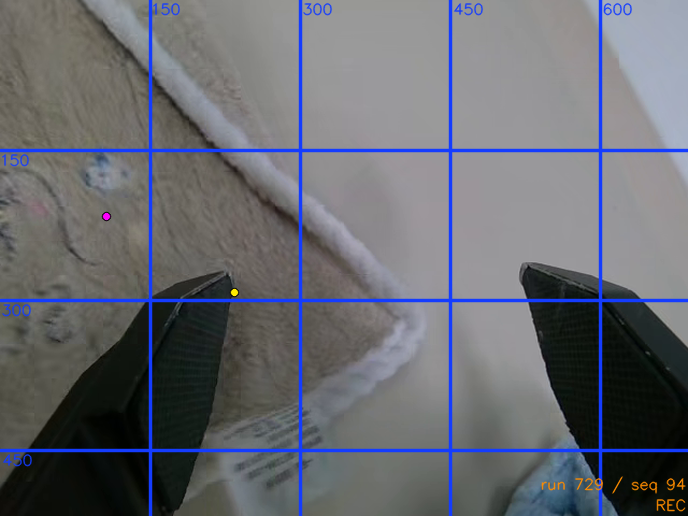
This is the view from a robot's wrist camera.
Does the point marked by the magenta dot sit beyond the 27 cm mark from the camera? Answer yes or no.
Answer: No.
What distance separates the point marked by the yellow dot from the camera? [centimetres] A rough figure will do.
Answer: 12 cm.
